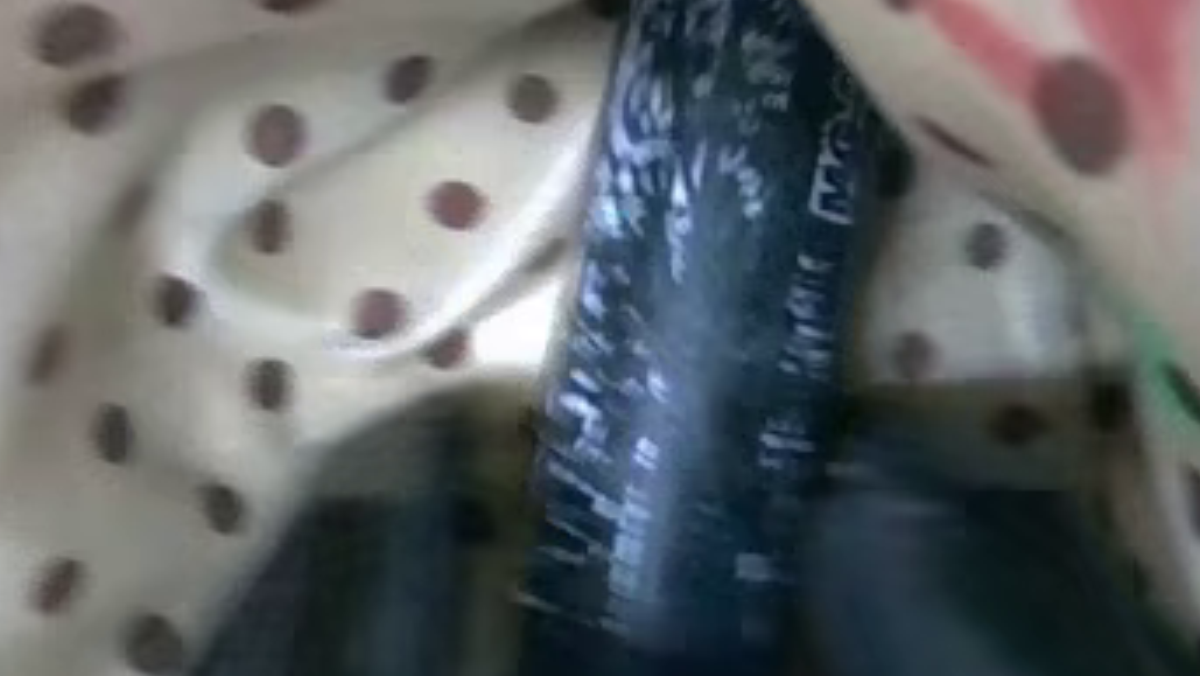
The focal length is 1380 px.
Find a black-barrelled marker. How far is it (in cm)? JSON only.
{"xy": [673, 394], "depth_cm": 8.5}
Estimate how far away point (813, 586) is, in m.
0.09
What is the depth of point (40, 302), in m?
0.09
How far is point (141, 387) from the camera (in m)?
0.09
